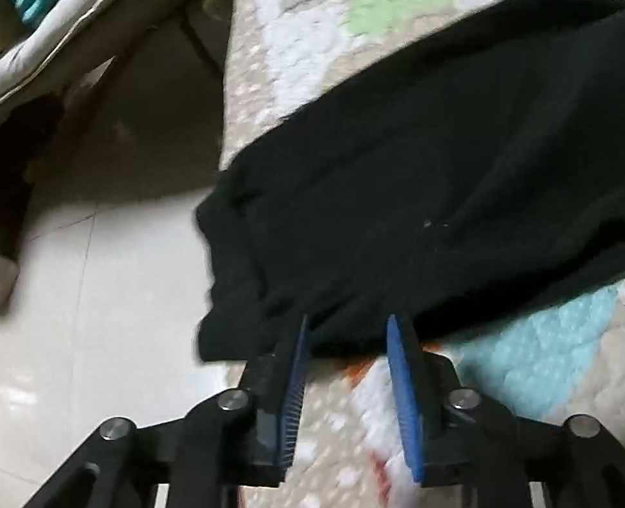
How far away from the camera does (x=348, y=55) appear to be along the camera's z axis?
0.252 m

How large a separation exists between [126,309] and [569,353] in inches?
27.39

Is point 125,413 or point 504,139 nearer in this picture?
point 504,139

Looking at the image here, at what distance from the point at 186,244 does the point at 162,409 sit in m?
0.290

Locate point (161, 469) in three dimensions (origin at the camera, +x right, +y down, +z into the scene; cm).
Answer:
(-3.2, 4.6, 7.1)

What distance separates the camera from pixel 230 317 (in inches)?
7.01

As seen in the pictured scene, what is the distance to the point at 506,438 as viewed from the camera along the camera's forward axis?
0.063 metres

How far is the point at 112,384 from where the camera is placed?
61.1 cm

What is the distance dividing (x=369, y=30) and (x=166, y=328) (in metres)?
0.550

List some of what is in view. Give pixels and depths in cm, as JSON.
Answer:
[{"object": "black pants", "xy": [512, 170], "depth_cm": 16.0}]

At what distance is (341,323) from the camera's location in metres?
0.162

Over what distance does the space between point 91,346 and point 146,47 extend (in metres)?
0.992

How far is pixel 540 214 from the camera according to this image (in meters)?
0.157

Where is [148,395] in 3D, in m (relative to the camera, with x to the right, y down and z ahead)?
(-0.270, 0.235, 0.585)

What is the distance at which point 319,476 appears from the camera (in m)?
0.161

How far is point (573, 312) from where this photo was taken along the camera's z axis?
0.145 metres

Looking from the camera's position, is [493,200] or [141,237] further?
[141,237]

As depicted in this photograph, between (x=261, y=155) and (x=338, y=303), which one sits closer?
(x=338, y=303)
